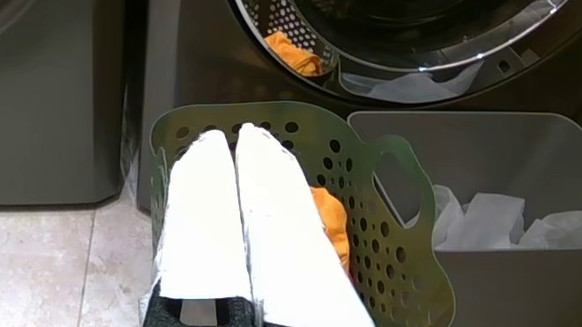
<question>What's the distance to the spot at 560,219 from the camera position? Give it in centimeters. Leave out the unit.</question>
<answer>85.4</answer>
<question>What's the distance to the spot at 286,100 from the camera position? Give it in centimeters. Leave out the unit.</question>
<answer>85.4</answer>
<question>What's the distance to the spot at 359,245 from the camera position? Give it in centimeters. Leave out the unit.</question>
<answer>75.3</answer>
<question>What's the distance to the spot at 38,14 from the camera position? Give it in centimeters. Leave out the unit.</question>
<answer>72.2</answer>
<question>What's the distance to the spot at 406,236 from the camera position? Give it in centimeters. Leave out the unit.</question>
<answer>66.8</answer>
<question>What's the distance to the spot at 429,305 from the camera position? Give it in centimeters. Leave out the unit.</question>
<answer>63.0</answer>
